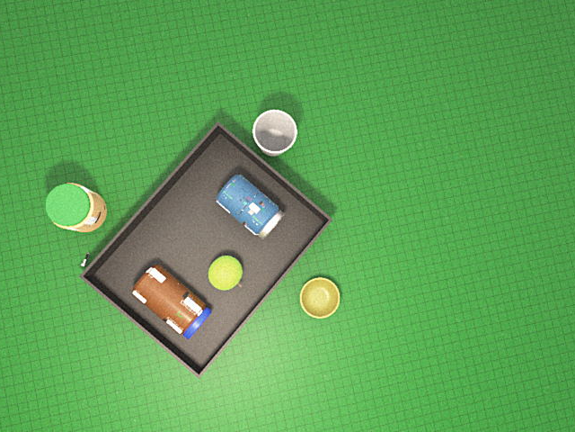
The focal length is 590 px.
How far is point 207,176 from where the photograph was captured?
123.3cm

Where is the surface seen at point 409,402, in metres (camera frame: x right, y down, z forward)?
(0.253, 0.387, 1.220)

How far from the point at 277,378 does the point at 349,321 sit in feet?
0.62

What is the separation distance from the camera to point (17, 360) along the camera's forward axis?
3.869ft

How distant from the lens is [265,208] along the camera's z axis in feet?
3.81

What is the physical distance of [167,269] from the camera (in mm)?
1211

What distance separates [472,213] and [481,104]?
0.24m

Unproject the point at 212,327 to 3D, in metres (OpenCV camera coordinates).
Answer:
(-0.153, 0.226, 1.206)

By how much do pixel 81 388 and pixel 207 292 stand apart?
0.31 metres

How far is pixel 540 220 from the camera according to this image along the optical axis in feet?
4.18

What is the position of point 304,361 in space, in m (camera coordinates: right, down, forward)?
(0.034, 0.299, 1.214)

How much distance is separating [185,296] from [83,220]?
0.776ft

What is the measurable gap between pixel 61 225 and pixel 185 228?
24.3 centimetres

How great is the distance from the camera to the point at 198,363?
3.929 feet

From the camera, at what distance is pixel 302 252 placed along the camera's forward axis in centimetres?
115.9

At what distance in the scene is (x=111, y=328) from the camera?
119.6cm

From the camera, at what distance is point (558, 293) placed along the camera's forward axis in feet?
4.14

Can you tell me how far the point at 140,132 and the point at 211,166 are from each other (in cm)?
16.3
